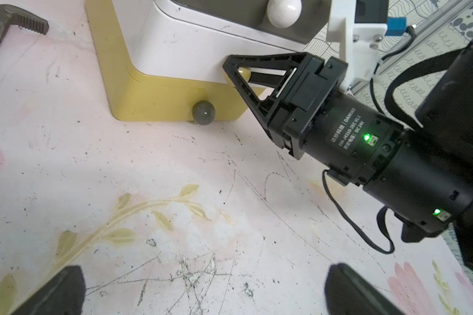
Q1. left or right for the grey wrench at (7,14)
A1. left

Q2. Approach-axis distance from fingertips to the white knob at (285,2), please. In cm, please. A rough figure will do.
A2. 17 cm

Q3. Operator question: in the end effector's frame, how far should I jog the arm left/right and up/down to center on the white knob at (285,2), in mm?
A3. 66 mm right; 83 mm up

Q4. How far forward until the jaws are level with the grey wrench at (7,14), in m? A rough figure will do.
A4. 0.24 m

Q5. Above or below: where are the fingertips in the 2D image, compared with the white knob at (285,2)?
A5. below

